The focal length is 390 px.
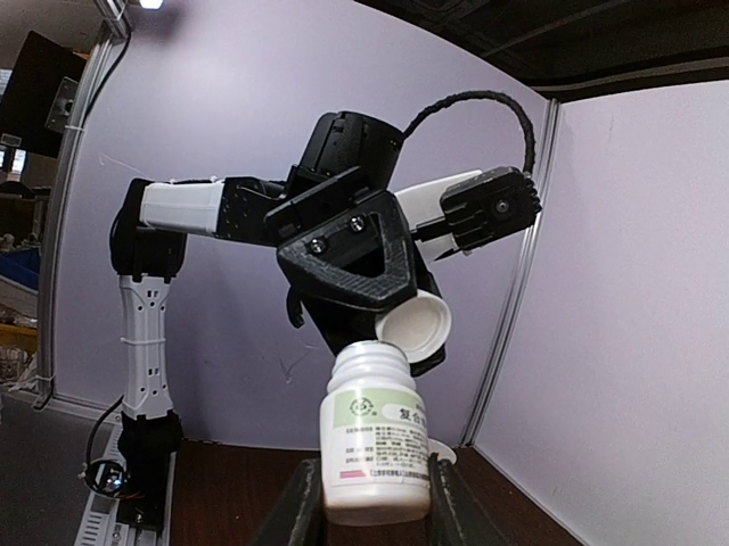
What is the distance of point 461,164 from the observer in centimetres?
82.4

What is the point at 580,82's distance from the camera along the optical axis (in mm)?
2512

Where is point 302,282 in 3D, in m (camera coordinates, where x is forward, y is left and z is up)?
(0.168, 0.029, -0.006)

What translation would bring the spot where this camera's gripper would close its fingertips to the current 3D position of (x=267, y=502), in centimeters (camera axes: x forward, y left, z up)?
(44.8, 17.0, -32.6)

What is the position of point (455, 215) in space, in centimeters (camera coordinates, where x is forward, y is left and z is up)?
(20.6, -4.6, 3.0)

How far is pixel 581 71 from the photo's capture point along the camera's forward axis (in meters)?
2.65

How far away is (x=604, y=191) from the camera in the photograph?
73.6 cm

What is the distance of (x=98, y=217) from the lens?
57.5cm

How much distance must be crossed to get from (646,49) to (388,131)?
3.10 metres

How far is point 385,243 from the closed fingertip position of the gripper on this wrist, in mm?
94

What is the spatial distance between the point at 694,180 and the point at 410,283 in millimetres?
732

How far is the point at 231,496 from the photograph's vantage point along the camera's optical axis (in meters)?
0.53

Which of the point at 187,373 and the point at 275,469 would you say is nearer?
the point at 275,469

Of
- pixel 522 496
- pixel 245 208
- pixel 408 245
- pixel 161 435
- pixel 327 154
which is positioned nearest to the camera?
pixel 408 245

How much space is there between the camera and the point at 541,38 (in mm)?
2822

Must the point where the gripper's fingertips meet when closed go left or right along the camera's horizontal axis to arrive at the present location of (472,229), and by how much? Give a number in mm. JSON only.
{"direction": "right", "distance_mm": 55}

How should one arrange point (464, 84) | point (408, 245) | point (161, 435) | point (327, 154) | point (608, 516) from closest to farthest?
point (408, 245) < point (327, 154) < point (161, 435) < point (608, 516) < point (464, 84)

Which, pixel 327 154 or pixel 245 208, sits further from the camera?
pixel 245 208

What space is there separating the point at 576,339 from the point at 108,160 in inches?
38.99

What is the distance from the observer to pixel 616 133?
713 mm

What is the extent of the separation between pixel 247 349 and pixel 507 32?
3.45 meters

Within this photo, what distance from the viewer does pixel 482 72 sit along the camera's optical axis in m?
0.81

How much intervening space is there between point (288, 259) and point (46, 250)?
0.66 meters

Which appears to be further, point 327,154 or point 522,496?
point 522,496

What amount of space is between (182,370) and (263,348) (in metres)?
0.17

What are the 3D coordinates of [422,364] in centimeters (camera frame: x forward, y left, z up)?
(14.3, -2.0, -3.6)

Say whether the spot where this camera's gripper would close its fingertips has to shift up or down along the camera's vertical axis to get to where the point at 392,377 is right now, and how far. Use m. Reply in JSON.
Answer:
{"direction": "up", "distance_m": 0.027}
